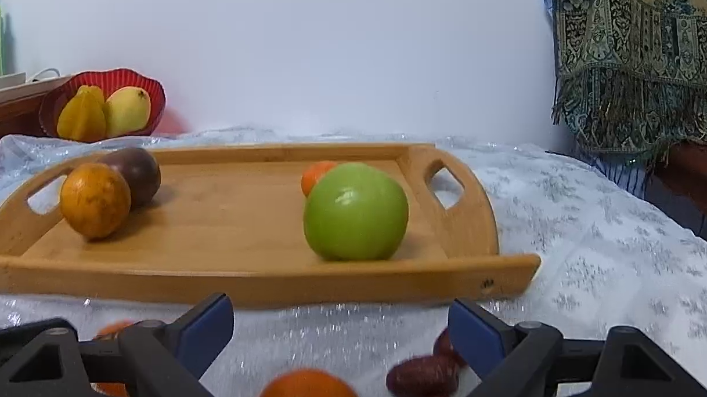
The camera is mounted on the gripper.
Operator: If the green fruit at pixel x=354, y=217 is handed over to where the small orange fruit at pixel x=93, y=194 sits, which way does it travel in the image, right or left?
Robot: left
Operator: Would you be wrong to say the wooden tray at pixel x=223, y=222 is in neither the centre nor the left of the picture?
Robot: yes
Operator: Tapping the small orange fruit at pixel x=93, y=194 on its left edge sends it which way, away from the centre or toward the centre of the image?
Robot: toward the centre
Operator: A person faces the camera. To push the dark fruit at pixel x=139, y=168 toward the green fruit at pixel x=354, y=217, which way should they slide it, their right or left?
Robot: left
